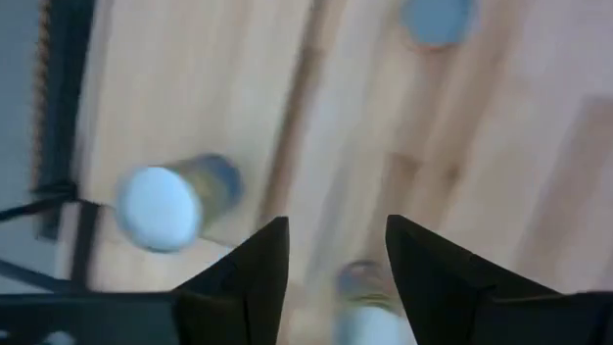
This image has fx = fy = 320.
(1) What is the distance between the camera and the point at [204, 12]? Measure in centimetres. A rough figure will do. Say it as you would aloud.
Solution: Thirty centimetres.
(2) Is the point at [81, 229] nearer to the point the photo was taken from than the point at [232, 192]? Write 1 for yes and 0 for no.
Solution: 0
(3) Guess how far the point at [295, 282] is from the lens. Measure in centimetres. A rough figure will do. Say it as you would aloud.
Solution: Thirty-eight centimetres.
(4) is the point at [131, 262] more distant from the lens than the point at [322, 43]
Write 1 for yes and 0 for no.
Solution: 1
